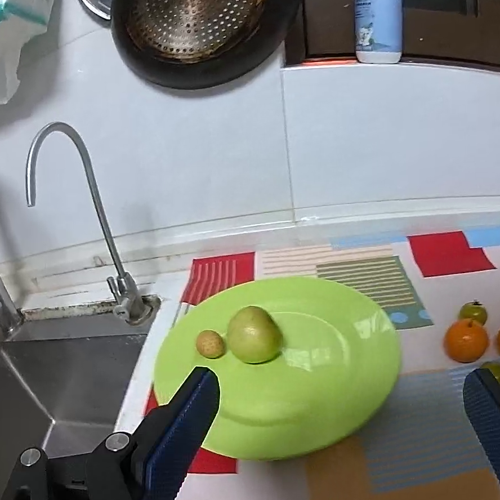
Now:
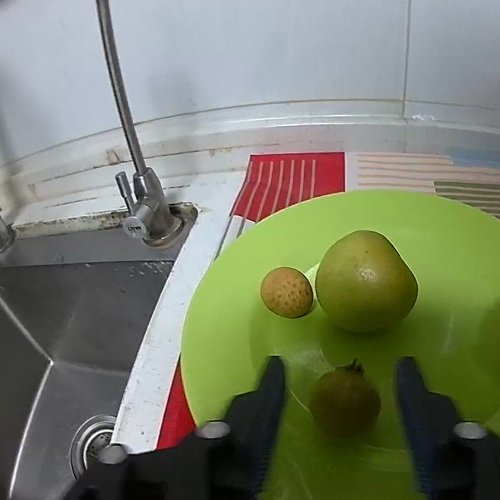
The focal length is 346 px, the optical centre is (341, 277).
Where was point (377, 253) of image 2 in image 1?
[257, 318]
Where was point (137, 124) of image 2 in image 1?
[115, 237]
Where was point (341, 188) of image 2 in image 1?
[252, 278]
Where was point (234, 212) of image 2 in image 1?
[182, 300]
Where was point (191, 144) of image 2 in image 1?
[154, 253]
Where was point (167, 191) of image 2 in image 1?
[139, 287]
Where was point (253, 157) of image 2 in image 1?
[194, 261]
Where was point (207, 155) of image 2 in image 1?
[165, 260]
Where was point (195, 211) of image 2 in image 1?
[158, 300]
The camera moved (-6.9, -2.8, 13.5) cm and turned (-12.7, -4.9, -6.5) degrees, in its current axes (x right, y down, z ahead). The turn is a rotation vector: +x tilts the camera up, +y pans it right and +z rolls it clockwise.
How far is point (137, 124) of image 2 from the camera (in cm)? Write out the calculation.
In image 1: (115, 237)
Lens distortion: too large to triangulate
Estimated depth ≈ 29.6 cm
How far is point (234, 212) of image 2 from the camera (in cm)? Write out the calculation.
In image 1: (182, 300)
Lens distortion: too large to triangulate
Estimated depth ≈ 24.1 cm
